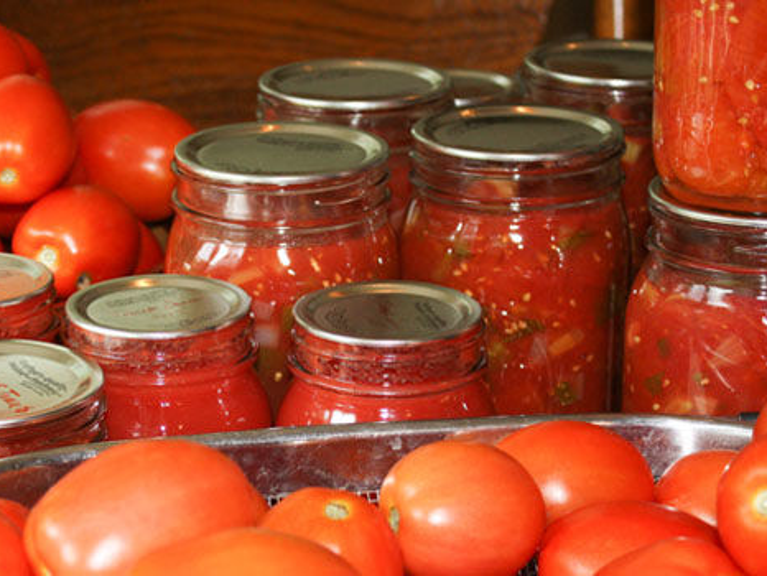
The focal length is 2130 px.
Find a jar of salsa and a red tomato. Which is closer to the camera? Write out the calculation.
Jar of salsa: at (527, 244), depth ≈ 87.5 cm
Red tomato: at (580, 464), depth ≈ 70.8 cm
Comparison: 70.8 < 87.5
Closer: red tomato
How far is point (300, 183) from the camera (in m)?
0.853
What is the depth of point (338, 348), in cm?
79.3
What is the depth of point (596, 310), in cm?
89.5
